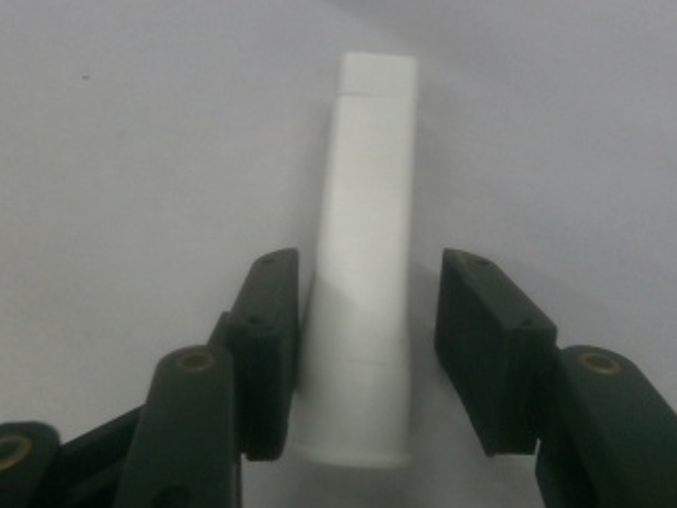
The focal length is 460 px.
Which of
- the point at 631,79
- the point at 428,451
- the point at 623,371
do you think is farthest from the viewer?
the point at 631,79

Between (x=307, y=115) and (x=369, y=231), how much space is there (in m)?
0.048

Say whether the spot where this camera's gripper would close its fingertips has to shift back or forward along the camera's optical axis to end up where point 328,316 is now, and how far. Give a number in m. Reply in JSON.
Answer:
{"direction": "back", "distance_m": 0.022}

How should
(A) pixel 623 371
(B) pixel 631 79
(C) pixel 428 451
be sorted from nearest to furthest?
(A) pixel 623 371, (C) pixel 428 451, (B) pixel 631 79

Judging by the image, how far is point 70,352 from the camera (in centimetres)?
11.2

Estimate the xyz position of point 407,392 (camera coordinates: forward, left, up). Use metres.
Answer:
(0.089, -0.013, -0.027)

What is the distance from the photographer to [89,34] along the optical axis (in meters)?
0.134

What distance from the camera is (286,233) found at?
0.118m

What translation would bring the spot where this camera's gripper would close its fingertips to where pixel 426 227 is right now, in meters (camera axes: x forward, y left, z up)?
(0.005, -0.016, 0.013)

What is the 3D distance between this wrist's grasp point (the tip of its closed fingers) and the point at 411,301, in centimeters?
1.3

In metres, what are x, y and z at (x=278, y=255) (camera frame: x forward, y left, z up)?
(0.091, 0.012, 0.000)

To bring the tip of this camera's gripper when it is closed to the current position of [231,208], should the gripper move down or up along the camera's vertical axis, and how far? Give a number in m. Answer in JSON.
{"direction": "up", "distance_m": 0.018}

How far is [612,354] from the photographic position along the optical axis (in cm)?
6.8

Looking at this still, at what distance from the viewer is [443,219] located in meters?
0.118

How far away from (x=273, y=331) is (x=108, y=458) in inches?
1.07

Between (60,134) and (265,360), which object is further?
(60,134)

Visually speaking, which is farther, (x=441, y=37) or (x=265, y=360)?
(x=441, y=37)

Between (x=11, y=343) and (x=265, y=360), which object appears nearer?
(x=265, y=360)

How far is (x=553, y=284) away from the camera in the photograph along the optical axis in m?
0.113

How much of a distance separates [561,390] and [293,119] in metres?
0.094

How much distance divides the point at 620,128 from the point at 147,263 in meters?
0.129

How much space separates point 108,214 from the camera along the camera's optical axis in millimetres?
121

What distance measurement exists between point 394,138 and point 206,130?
0.056m

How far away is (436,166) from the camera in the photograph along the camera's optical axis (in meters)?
0.121

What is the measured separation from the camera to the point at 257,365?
0.067 meters

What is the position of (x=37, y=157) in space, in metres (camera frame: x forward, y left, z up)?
(0.125, 0.084, 0.027)

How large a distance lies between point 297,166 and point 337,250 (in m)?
0.038
